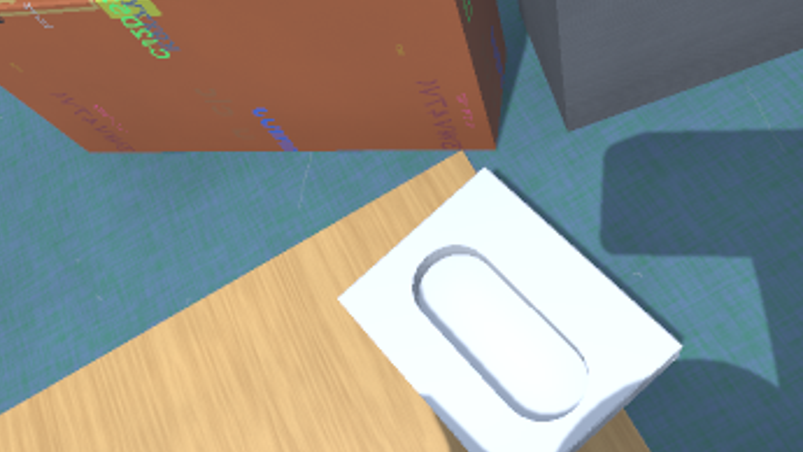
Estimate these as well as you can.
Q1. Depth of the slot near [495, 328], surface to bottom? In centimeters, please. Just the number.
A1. 0.8

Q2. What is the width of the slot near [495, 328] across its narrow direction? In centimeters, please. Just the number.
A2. 2.6

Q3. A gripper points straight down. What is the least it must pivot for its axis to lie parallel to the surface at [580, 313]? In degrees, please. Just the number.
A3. 90

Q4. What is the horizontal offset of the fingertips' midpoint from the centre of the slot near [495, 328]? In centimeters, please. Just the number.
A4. 5.3

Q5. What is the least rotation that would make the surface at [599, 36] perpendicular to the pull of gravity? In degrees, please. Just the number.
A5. 90

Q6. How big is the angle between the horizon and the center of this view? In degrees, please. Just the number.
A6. 61

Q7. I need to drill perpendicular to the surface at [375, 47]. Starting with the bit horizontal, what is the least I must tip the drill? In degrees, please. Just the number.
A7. 0

